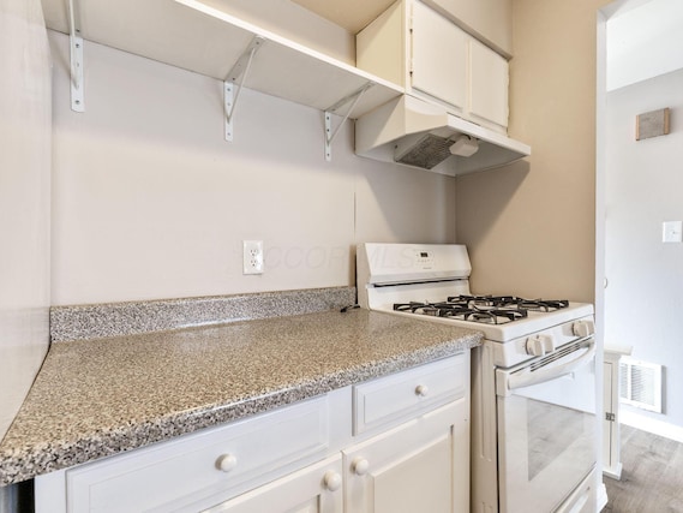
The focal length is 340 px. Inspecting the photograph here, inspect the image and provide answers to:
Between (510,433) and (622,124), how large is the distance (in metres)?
2.40

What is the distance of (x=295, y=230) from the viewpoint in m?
1.33

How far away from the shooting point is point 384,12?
4.45 feet

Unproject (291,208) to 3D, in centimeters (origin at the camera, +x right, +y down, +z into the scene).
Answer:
(-20, -18, 132)

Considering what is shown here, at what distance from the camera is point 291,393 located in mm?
617

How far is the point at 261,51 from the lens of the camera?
39.2 inches

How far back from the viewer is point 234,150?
1183 millimetres

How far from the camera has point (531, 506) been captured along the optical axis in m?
1.07

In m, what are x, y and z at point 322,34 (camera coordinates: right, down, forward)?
(-0.08, -0.90, 1.39)

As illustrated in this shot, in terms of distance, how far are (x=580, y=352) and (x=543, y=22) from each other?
145 cm

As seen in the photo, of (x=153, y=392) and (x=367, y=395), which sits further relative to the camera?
(x=367, y=395)

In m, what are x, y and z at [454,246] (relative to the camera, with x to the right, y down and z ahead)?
(0.57, -0.05, 1.76)

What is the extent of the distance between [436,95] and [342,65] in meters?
0.47

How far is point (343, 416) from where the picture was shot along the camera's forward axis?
0.73 m

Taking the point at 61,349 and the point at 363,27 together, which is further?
the point at 363,27

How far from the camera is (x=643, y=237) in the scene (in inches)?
87.7

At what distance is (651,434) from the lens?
2145 mm

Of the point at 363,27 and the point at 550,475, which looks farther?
the point at 363,27

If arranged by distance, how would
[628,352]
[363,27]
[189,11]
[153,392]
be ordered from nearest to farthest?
[153,392] → [189,11] → [363,27] → [628,352]

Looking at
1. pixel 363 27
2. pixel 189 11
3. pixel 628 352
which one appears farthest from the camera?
pixel 628 352

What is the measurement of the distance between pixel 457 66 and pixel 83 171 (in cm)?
142

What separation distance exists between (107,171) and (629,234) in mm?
2891

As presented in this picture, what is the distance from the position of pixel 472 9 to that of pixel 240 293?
1.52 m
